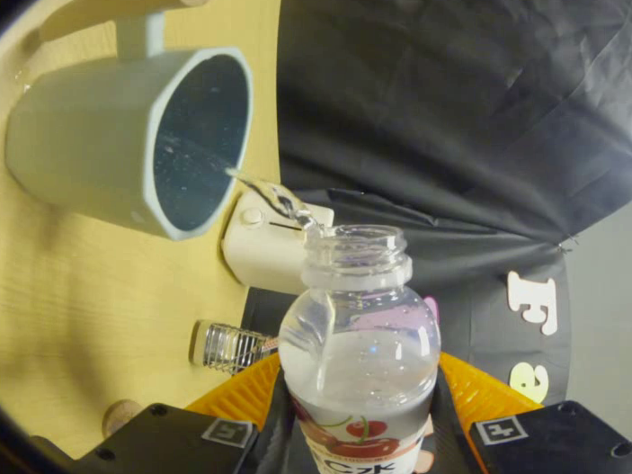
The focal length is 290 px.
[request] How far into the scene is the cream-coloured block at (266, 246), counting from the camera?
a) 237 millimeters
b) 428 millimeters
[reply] b)
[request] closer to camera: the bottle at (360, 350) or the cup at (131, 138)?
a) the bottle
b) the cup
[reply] b)
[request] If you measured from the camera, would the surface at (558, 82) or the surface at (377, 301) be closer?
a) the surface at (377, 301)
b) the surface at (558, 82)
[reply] a)
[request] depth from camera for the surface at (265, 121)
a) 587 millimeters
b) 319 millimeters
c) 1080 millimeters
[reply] a)
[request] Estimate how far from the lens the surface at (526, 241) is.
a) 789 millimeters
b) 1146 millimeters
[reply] b)
